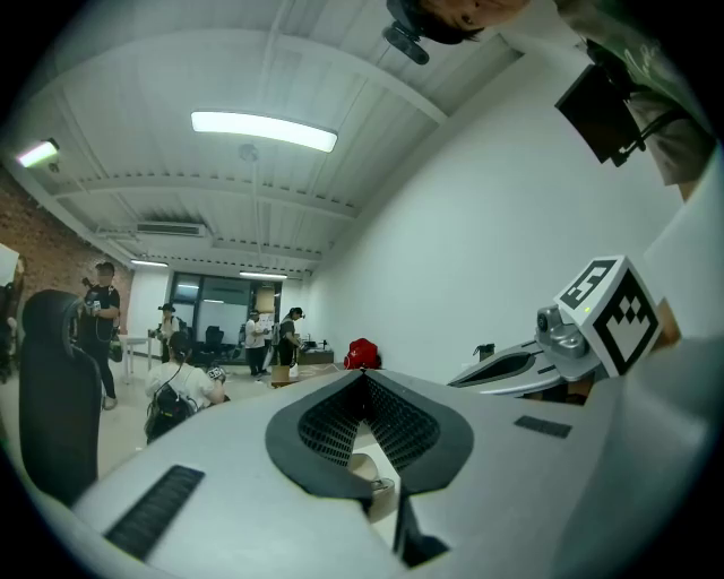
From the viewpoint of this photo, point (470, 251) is 101.4 cm away.
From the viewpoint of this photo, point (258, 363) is 339.4 cm away.
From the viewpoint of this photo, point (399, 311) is 155.0 cm away.
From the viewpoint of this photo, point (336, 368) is 161.8 cm away.
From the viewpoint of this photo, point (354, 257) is 250.3 cm away.
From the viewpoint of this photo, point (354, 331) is 225.0 cm away.
